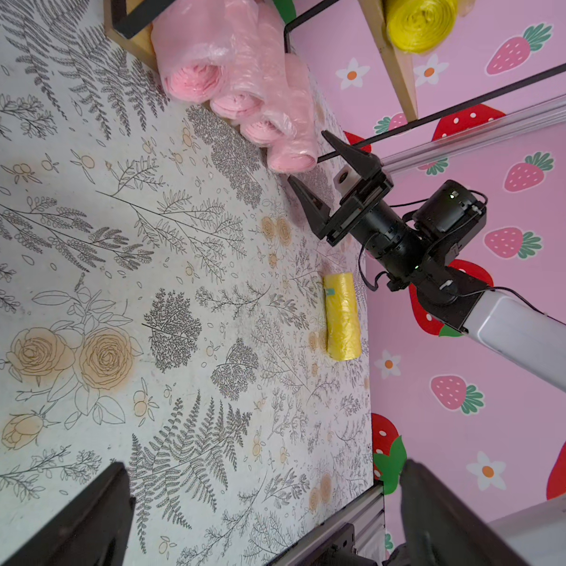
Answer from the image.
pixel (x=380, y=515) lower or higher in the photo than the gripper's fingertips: lower
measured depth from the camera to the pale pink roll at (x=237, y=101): 12.0 inches
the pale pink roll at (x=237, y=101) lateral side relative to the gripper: left
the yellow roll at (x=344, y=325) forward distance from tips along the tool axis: 14.3 inches
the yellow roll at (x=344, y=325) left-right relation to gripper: right
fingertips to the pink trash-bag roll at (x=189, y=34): 10.8 inches
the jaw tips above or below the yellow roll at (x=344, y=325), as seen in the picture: below
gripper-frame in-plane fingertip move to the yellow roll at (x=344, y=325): right 4.5 inches / down 7.1 inches
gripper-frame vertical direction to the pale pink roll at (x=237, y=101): up
